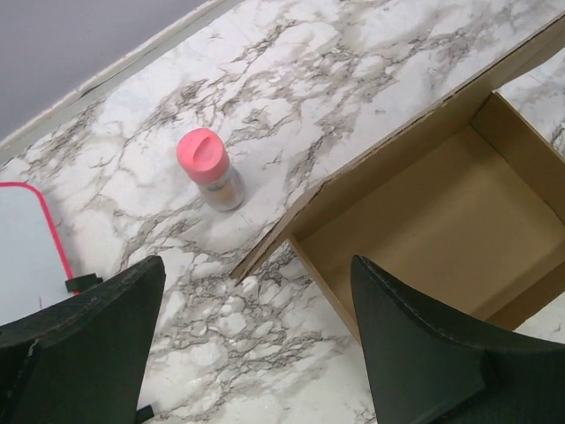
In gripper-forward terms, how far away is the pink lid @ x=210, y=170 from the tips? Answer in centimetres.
~16.4 centimetres

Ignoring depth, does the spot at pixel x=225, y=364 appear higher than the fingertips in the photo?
no

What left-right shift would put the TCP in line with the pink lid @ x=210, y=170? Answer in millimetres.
left: 47 millimetres

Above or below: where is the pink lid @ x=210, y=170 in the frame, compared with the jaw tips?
above

